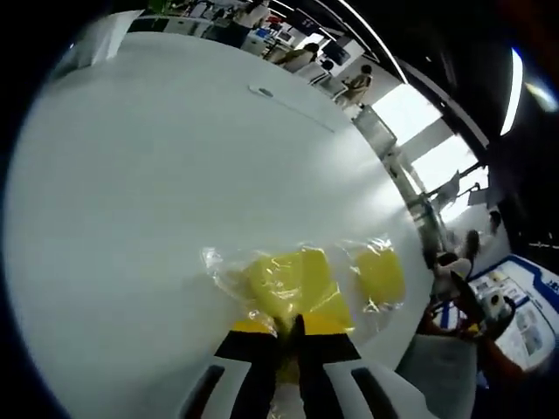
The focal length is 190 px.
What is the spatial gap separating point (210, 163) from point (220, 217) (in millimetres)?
59

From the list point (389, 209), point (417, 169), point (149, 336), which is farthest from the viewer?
point (417, 169)

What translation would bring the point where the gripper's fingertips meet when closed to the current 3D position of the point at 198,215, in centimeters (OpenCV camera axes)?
(-6.7, -5.9, 0.7)

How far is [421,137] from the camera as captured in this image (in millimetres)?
3069

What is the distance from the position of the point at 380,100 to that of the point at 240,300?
5366 millimetres

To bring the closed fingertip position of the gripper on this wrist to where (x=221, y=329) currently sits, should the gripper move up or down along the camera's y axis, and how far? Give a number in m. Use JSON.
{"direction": "down", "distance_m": 0.018}

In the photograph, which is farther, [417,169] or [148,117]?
[417,169]

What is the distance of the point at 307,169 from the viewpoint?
0.880 feet

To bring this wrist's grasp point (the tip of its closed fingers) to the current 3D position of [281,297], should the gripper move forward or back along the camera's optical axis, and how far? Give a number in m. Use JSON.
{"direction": "back", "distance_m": 0.025}

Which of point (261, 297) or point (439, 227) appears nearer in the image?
point (261, 297)

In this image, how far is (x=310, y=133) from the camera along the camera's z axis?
1.161 feet

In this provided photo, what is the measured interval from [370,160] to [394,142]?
910mm

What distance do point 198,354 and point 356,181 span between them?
41.2cm

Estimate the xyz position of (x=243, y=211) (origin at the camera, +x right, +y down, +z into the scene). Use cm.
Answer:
(-4.1, -1.2, 16.0)

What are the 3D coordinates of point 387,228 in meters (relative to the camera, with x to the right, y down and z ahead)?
(0.230, 0.006, 0.391)

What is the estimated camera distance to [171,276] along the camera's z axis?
9.9 cm

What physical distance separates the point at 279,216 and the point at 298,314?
10.9 centimetres

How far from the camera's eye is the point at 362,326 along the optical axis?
188mm

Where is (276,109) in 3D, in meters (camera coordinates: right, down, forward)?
(-0.025, -0.233, 0.317)

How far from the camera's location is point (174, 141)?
0.141 metres

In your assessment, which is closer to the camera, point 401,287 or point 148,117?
point 148,117

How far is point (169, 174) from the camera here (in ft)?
0.417

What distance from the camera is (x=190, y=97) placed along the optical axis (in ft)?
0.597

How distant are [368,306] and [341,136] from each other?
50.2cm

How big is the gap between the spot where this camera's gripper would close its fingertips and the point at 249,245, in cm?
5.2

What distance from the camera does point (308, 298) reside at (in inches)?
4.23

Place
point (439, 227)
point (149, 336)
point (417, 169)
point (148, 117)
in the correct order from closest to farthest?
point (149, 336) < point (148, 117) < point (439, 227) < point (417, 169)
